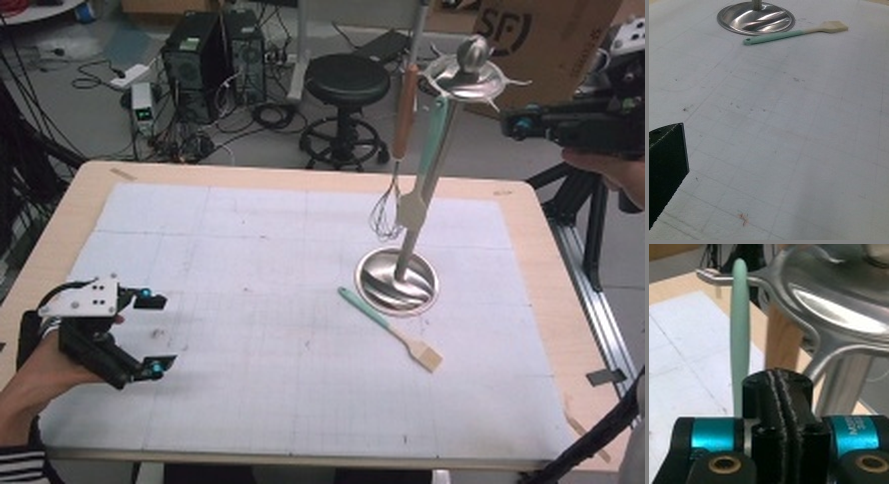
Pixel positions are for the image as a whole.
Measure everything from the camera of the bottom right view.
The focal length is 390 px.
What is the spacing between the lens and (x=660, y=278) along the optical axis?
6.680ft

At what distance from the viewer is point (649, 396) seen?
23.49 inches

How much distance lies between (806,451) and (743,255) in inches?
65.61

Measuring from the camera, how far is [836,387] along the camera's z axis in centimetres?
19.0

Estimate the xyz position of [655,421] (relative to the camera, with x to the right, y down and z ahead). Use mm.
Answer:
(-172, 86, 561)

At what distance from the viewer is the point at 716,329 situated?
2.419 ft

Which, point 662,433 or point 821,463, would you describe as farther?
point 662,433

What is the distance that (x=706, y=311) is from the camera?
0.774 meters

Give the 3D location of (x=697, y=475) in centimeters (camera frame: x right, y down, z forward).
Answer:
(-1.2, 1.9, 6.5)

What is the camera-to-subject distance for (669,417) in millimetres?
570

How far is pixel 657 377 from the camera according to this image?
62.8 centimetres

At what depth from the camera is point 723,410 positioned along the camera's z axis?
59.1 centimetres

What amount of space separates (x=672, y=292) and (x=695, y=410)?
35.2cm

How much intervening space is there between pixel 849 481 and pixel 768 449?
0.060 ft

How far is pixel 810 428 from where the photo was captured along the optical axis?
0.081m

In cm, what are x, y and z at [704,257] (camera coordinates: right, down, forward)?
(-38.3, -62.4, 226.4)

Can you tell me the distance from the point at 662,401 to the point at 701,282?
375mm

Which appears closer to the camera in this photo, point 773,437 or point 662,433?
point 773,437

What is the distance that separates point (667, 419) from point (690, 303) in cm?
30.5

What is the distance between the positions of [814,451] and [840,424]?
12 mm
